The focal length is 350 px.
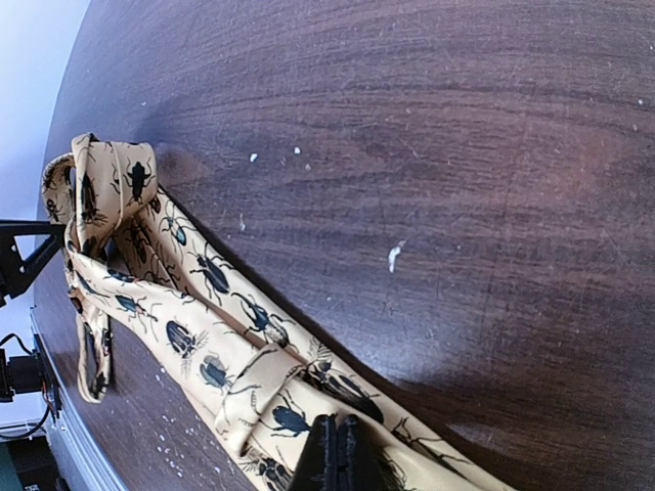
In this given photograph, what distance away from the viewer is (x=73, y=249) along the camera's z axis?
14.8cm

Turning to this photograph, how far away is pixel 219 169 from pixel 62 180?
0.463 feet

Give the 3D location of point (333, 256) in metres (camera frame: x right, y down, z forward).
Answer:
(0.000, 0.004, 0.103)

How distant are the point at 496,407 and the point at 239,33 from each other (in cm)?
17.4

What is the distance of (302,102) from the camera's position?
0.112 meters

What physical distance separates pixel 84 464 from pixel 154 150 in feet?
1.394

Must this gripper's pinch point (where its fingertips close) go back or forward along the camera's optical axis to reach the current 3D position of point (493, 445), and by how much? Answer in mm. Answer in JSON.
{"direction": "back", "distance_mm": 20}

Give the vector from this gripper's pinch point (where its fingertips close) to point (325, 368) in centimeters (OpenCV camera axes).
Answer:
(-0.4, -1.8, 0.5)

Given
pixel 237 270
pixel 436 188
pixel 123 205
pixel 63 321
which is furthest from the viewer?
pixel 63 321

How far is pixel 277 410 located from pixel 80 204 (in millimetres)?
133

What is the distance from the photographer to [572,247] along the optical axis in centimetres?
6.6

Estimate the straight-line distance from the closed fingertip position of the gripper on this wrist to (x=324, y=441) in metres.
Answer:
0.019

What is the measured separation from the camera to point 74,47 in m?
0.451

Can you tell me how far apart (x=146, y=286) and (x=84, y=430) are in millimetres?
323

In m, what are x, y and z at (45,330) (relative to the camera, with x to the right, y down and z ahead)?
(-0.459, 0.140, 0.410)

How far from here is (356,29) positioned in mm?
101

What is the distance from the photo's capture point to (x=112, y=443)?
22.6 cm

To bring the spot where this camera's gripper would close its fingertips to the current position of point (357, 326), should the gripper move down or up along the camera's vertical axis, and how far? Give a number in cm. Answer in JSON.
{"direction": "up", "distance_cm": 3.1}

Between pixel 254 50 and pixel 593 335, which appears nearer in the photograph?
pixel 593 335

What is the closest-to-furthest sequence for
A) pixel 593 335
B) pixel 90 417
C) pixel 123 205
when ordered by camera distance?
pixel 593 335 → pixel 123 205 → pixel 90 417

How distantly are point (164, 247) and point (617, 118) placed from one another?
173 millimetres

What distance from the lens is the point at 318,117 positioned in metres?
0.108

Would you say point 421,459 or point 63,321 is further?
point 63,321

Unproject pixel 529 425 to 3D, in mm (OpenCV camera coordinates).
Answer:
(48, 45, 68)

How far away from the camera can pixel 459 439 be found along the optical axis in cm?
7.8

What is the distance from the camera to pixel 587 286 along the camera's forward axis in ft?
0.207

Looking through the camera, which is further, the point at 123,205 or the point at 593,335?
the point at 123,205
